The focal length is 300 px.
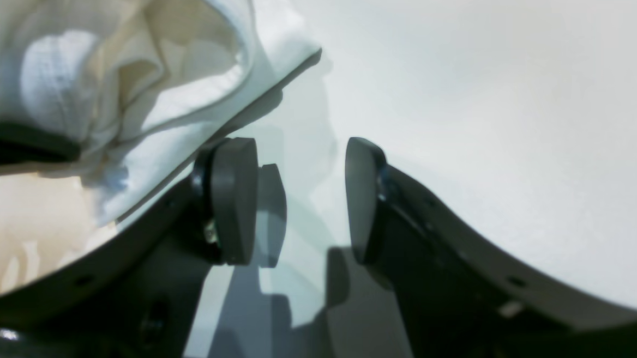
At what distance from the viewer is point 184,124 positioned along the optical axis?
155mm

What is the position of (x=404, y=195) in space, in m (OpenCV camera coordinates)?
(0.021, 0.004, 0.075)

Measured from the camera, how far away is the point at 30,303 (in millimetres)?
46

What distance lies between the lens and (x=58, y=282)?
0.171ft

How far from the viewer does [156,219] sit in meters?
0.071

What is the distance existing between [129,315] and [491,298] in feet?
0.217

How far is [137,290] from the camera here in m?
0.058

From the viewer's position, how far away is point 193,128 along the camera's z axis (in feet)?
0.506

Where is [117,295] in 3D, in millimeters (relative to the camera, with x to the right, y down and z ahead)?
(-36, 21, 54)

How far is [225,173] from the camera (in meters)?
0.081

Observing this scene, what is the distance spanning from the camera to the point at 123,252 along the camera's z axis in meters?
0.061

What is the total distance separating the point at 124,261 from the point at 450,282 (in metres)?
0.064

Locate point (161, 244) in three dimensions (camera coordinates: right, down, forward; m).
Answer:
(-0.034, 0.014, 0.065)

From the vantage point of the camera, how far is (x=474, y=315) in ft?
0.180
